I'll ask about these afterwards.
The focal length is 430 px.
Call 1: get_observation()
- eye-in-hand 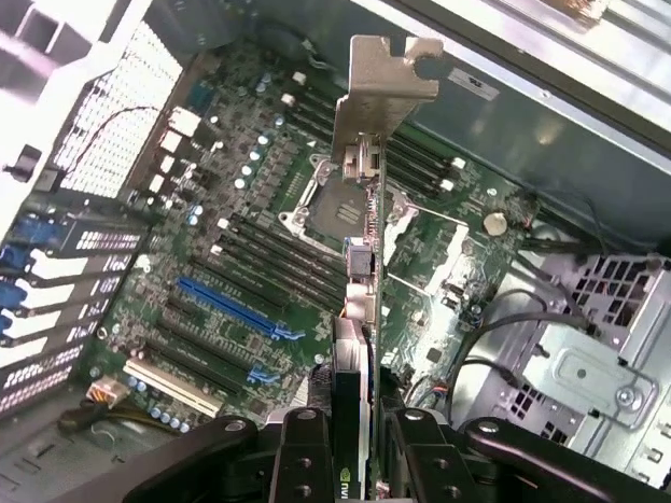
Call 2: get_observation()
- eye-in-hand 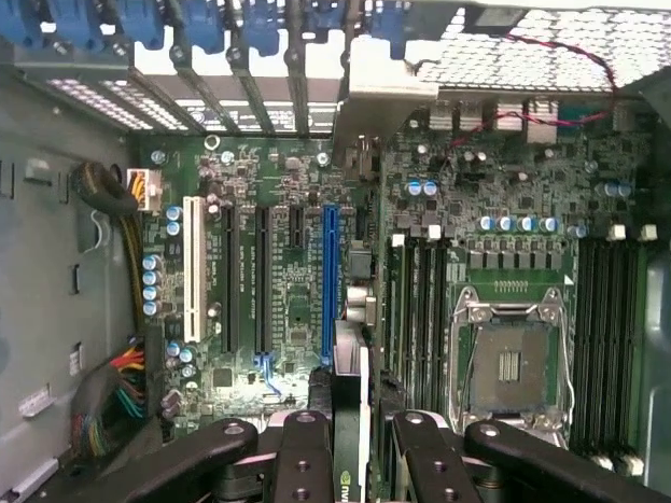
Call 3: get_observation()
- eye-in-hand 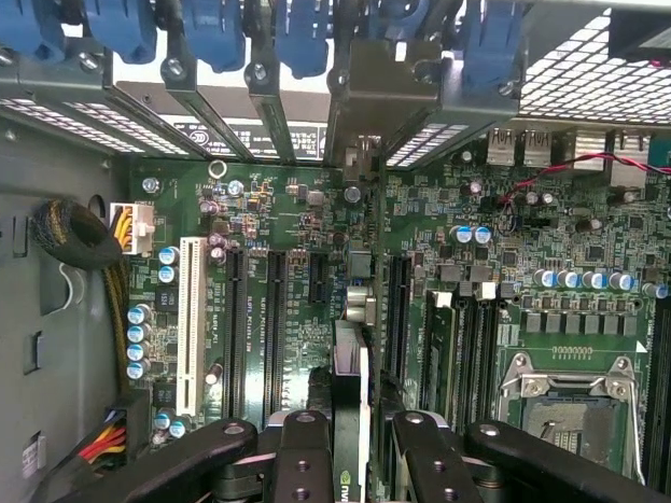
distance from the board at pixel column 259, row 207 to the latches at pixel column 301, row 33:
126mm.
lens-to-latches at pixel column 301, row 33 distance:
91mm.
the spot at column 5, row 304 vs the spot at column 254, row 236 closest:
The spot at column 5, row 304.
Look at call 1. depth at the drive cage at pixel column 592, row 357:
285mm.
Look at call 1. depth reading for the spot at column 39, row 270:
250mm.
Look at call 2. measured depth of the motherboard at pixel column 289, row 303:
263mm.
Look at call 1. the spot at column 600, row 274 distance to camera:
348mm.
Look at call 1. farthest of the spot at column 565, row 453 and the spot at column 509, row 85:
The spot at column 509, row 85.
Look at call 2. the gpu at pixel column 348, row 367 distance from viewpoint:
134mm.
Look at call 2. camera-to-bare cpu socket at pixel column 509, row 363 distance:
271mm.
